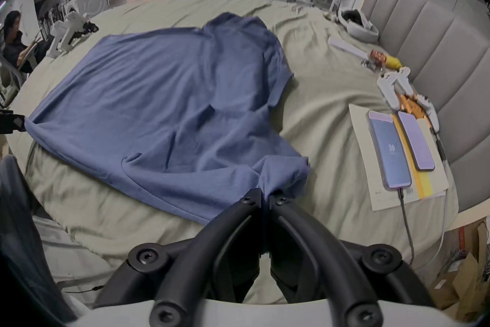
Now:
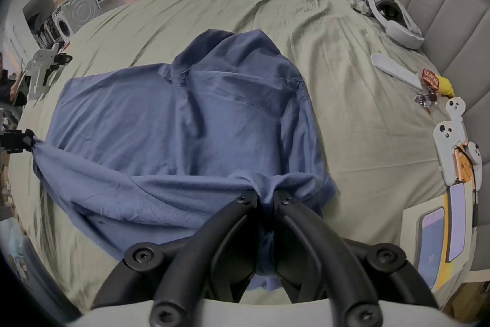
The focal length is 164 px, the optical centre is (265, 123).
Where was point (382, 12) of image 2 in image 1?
[348, 20]
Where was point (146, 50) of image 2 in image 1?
[178, 24]
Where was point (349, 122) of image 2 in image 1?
[305, 60]
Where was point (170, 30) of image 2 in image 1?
[195, 16]
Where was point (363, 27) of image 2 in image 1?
[328, 27]
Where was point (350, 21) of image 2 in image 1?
[319, 23]
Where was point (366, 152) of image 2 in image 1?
[316, 72]
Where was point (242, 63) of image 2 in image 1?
[246, 27]
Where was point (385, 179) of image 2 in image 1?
[331, 86]
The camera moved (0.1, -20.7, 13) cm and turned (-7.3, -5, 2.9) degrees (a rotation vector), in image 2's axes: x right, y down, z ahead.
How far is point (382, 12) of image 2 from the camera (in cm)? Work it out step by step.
In image 1: (348, 20)
Lens distortion: too large to triangulate
Depth ≈ 44.0 cm
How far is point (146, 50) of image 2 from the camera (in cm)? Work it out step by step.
In image 1: (178, 24)
Lens distortion: too large to triangulate
Depth ≈ 28.4 cm
